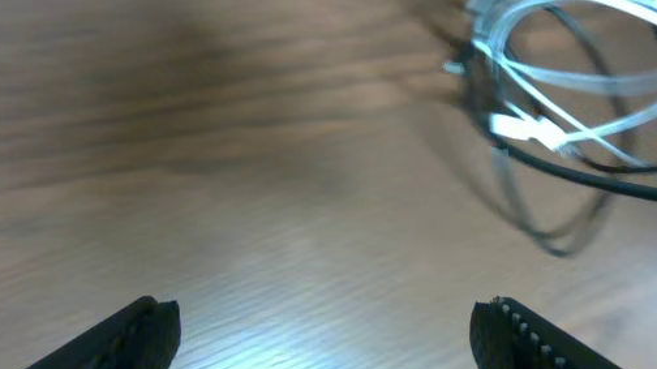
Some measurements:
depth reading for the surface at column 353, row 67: 25.4 cm.
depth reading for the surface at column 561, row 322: 26.8 cm.
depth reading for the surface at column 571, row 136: 28.9 cm.
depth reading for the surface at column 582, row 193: 28.5 cm.
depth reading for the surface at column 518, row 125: 27.9 cm.
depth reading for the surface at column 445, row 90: 26.8 cm.
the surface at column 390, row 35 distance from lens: 26.4 cm.
